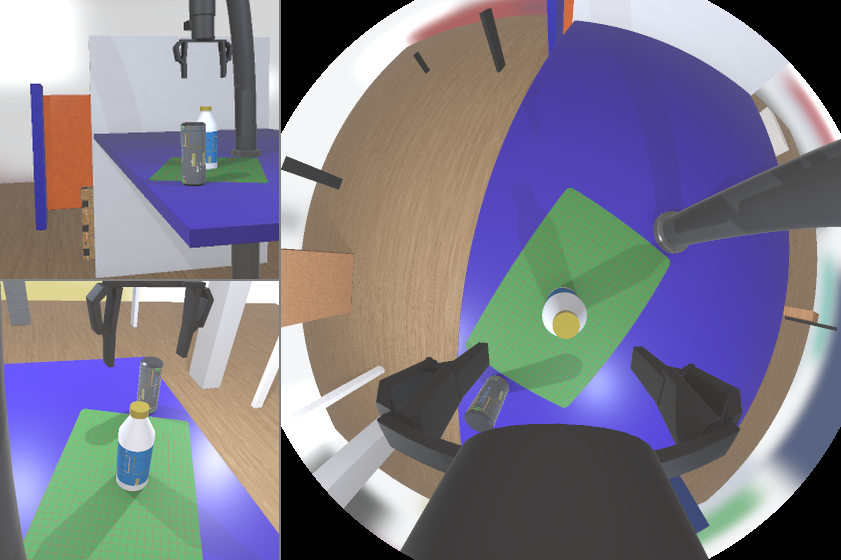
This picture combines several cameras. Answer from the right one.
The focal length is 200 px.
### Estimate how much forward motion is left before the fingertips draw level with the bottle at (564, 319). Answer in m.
0.074 m.

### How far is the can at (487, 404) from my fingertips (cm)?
24.2 cm.

